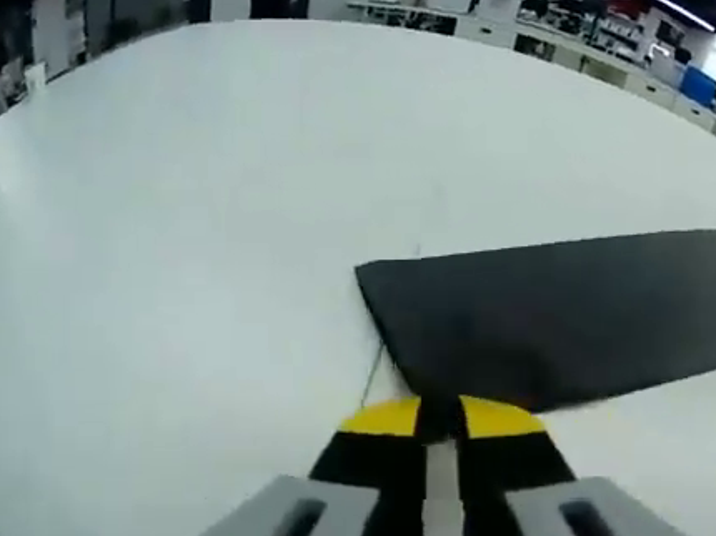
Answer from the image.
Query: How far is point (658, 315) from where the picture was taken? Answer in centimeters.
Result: 15.2 cm
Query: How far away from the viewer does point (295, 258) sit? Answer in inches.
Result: 7.3 in
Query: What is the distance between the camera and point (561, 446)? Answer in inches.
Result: 4.4 in
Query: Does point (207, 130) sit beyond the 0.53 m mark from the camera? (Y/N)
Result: N
